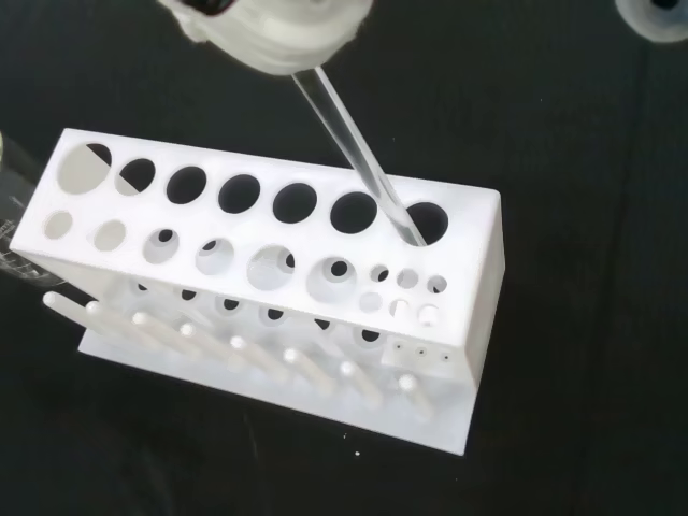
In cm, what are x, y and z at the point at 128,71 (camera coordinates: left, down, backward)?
(15.9, -13.7, -48.3)

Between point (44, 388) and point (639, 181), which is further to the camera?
point (44, 388)

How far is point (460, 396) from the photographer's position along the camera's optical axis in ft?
1.105

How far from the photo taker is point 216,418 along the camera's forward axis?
1.196 feet

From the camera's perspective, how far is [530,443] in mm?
324

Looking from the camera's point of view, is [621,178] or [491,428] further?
[621,178]

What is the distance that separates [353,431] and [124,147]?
7.44 inches

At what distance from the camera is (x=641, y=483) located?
0.307 m

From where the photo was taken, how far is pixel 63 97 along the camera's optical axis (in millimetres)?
487

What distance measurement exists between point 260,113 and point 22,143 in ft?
0.591

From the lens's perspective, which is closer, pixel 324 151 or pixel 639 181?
pixel 639 181

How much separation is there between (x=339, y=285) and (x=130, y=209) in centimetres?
11.9

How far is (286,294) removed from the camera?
0.941ft

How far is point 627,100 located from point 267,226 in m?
0.229

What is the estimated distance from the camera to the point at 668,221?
0.351 meters

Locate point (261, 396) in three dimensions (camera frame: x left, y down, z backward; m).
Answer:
(0.047, 0.076, -0.363)

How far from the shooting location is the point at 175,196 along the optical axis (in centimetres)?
43.0

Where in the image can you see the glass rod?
[354,149]
